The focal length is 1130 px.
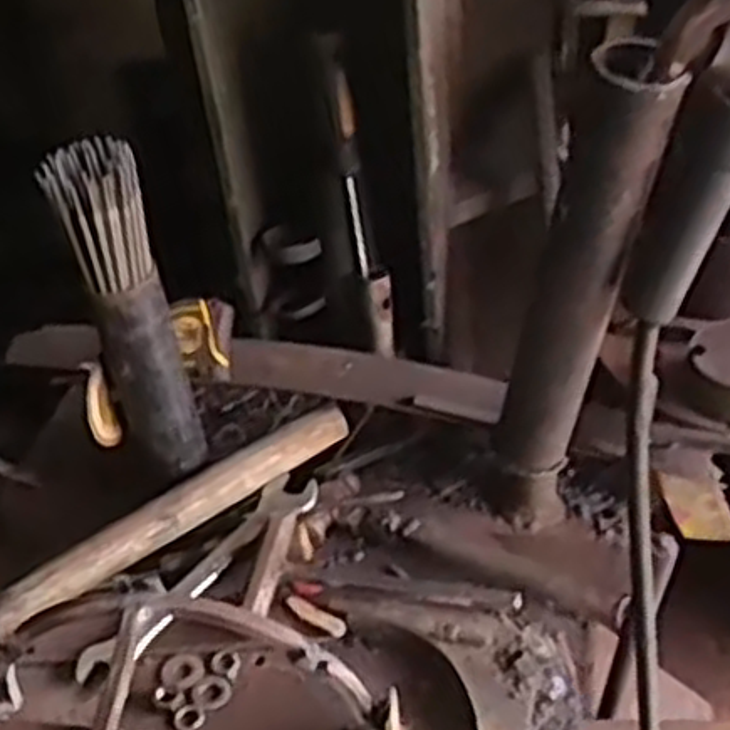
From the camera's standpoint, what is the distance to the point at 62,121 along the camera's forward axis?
83.46 inches

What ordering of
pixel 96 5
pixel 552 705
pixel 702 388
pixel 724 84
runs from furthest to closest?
1. pixel 96 5
2. pixel 702 388
3. pixel 552 705
4. pixel 724 84

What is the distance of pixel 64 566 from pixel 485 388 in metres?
0.332

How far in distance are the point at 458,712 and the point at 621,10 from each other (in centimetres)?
137.5

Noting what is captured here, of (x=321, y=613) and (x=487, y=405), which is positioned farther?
(x=487, y=405)

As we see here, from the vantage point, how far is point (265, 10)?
0.814 m

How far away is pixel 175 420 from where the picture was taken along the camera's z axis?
0.781 meters

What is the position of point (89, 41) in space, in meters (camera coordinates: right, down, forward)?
(-0.489, -0.570, 2.020)

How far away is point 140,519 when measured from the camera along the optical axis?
2.529 ft

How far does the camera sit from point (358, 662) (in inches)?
27.78

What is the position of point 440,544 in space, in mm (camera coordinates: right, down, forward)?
(52, 124, 774)

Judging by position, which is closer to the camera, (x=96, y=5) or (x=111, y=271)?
(x=111, y=271)

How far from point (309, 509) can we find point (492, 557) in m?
0.135

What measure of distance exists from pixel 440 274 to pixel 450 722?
0.369m

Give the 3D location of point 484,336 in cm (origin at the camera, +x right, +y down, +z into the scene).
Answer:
(11.1, -2.5, 107.6)

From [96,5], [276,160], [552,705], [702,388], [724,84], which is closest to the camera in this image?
[724,84]

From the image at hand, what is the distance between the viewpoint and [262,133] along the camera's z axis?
0.875m

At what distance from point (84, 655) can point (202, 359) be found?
0.235 meters

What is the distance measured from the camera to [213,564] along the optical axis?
0.758 meters

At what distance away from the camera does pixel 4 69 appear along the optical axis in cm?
208.5

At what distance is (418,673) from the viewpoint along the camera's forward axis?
2.245 ft

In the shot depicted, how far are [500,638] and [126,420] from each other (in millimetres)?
301
